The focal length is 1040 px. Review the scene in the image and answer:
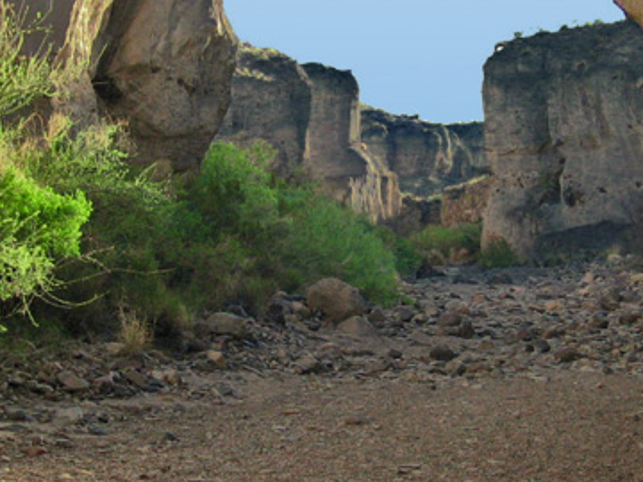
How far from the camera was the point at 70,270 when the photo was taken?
10026 millimetres

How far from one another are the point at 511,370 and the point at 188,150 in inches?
252

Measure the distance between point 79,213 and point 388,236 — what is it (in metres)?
17.5

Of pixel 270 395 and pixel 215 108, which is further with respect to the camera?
pixel 215 108

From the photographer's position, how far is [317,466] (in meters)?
6.05

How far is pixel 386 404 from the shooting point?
27.3ft

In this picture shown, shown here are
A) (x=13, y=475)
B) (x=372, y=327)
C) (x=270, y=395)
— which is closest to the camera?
(x=13, y=475)

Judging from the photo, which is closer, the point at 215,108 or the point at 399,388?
the point at 399,388

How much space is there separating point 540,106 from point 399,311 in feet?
61.8

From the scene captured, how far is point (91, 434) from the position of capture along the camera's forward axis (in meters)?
7.04

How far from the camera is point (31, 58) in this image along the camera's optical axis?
407 inches

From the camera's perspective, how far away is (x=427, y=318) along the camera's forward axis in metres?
13.9

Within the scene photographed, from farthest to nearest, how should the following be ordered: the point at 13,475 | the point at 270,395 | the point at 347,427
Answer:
the point at 270,395
the point at 347,427
the point at 13,475

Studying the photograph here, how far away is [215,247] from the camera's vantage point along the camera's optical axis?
12824 mm

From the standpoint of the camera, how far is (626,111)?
28.4m

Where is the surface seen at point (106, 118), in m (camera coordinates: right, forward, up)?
(-2.67, 13.03, 1.53)

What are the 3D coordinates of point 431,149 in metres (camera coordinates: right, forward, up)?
(5.10, 47.75, 4.26)

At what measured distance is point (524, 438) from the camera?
259 inches

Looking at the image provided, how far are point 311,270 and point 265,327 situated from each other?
314 cm

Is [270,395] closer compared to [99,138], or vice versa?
[270,395]

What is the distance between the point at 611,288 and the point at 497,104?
14.8 metres

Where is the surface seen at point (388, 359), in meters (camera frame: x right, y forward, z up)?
(0.69, 10.65, -1.21)

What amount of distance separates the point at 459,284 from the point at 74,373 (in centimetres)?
1428
